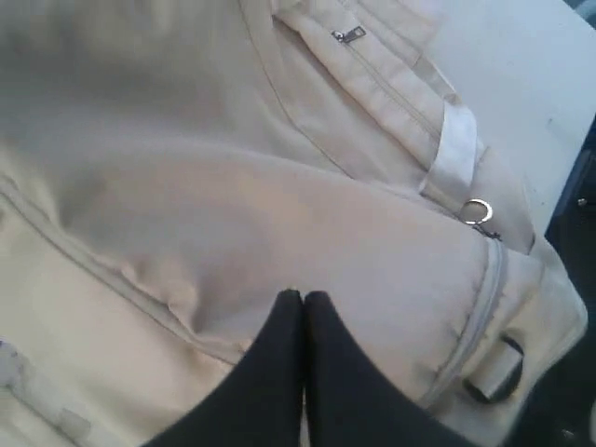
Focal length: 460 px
Query: For the spot at pixel (x=535, y=325) and the spot at pixel (x=209, y=219), which is farther from the camera?
Result: the spot at pixel (x=535, y=325)
Query: For this image, is the spot at pixel (x=62, y=28) less than 0.58m away from the camera? Answer yes or no.
Result: yes
Query: Let me know the depth of the spot at pixel (x=144, y=421). No need to be exact.
Result: ~0.30m
Query: What's farther from the viewpoint: the spot at pixel (x=128, y=173) or the spot at pixel (x=329, y=392)?
Result: the spot at pixel (x=128, y=173)
